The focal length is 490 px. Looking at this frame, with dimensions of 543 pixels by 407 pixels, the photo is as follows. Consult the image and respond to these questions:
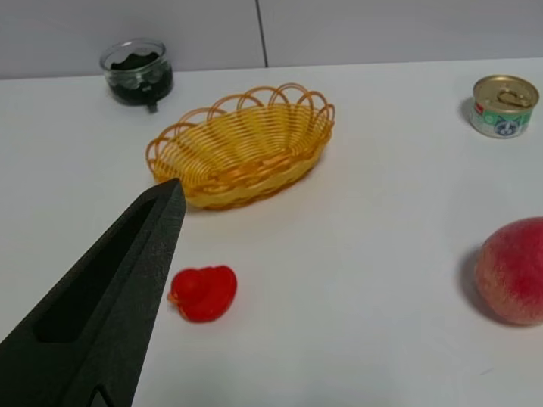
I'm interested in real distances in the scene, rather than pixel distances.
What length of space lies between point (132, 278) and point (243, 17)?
1.791 ft

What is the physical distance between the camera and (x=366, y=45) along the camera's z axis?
59.3 centimetres

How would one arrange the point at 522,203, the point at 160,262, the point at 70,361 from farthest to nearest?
the point at 522,203
the point at 160,262
the point at 70,361

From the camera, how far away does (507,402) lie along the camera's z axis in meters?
0.31

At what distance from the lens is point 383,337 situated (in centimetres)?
35.7

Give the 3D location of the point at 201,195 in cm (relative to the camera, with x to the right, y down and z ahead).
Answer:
(-5.9, -0.7, 44.0)

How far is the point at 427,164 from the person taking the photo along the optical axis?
0.48 metres

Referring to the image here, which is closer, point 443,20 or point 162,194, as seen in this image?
point 162,194

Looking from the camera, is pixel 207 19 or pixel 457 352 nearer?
pixel 457 352

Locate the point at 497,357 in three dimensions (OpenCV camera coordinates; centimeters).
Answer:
(16.1, 11.0, 33.1)

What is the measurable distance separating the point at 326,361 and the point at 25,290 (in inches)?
10.39

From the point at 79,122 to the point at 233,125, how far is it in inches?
8.13

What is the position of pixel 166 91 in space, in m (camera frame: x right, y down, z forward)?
(-0.123, -0.133, 0.608)

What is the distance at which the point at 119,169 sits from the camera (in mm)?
530

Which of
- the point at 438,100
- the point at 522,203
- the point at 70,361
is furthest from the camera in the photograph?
the point at 438,100

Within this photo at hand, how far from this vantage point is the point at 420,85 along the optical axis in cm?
56.5

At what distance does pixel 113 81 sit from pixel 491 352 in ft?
1.59

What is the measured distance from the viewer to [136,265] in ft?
0.31

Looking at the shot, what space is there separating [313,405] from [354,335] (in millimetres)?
60

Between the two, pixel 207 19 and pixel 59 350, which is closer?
pixel 59 350

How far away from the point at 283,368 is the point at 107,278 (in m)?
0.28

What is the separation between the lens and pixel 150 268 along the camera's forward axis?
10.1 centimetres

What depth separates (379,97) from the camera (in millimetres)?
559
